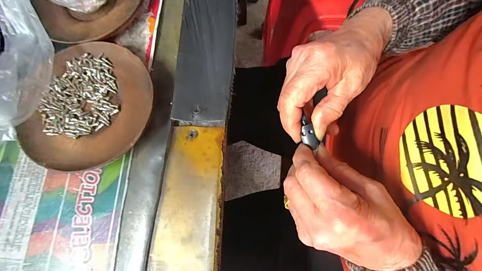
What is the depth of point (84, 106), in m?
0.195
